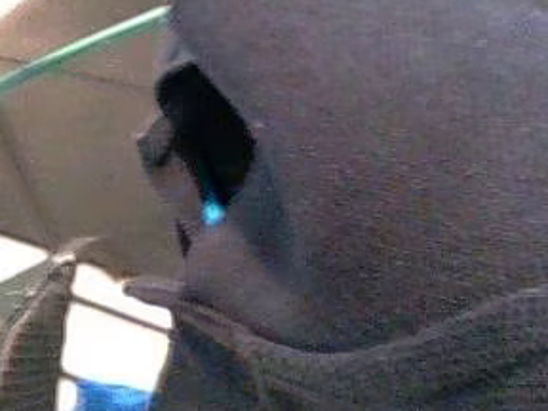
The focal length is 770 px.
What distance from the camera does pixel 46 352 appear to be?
9.3 centimetres

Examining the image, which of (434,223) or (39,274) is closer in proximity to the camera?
(434,223)

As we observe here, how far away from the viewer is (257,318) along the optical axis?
9.2cm

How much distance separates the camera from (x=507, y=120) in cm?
7.2

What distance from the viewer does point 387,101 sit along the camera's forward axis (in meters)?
0.075

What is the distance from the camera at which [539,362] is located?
0.214 feet

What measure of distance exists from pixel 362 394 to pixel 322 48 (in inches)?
1.42

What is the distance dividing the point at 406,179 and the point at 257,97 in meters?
0.021

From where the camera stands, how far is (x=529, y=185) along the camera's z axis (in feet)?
0.230

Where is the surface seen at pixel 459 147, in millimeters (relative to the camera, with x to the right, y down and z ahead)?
(17, -5, 72)

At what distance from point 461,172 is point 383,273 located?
0.48 inches

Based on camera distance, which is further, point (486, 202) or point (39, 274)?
point (39, 274)

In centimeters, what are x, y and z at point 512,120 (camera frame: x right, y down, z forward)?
(2.2, -0.8, 7.2)

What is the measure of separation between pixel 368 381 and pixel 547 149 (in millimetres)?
27

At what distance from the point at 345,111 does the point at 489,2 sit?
22 mm

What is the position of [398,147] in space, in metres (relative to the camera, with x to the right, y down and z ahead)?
(0.012, -0.006, 0.074)

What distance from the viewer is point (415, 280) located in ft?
0.238

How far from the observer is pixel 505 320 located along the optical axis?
6.5 centimetres

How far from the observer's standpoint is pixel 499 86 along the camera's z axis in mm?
74
